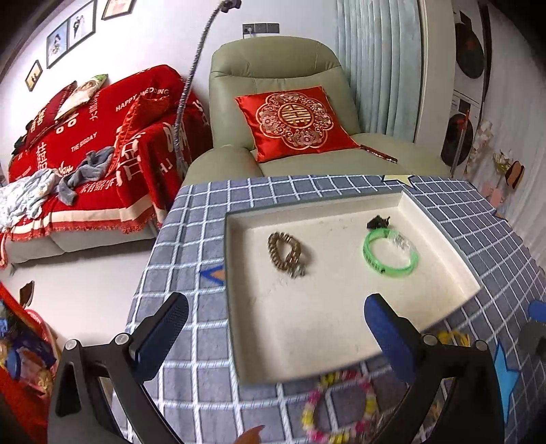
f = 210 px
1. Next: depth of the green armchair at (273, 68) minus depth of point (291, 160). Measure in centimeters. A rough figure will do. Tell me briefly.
By about 12 cm.
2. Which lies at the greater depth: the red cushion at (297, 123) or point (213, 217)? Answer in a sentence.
The farther one is the red cushion at (297, 123).
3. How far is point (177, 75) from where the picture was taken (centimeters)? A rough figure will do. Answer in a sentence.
It's 96 cm away.
